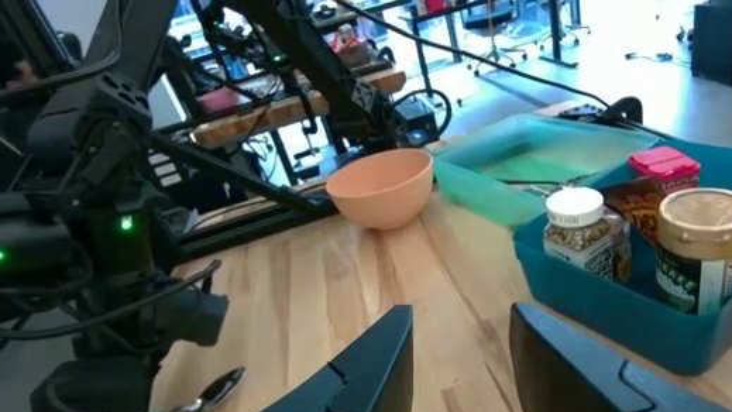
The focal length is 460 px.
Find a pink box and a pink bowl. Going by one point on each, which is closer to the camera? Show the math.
Pink box: pixel (662, 162), depth ≈ 44.3 cm
Pink bowl: pixel (395, 171), depth ≈ 68.3 cm
Depths: 44.3 < 68.3
Closer to the camera: pink box
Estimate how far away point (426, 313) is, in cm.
46.7
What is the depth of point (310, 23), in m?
0.55
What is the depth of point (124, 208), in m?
0.34
